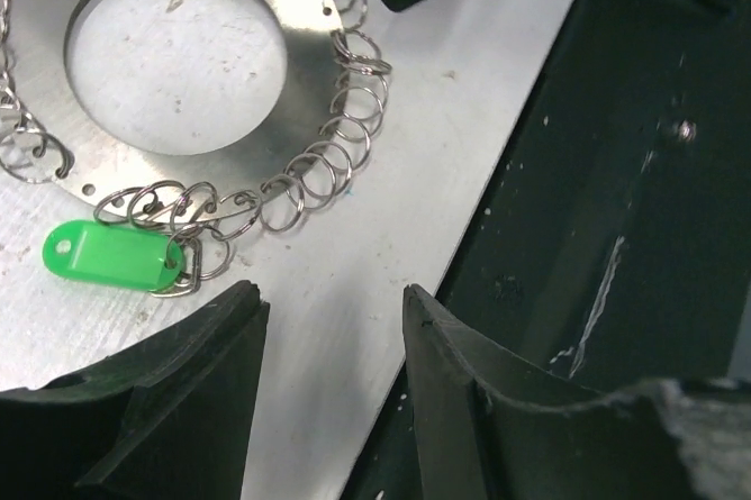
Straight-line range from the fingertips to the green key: 3.5in.
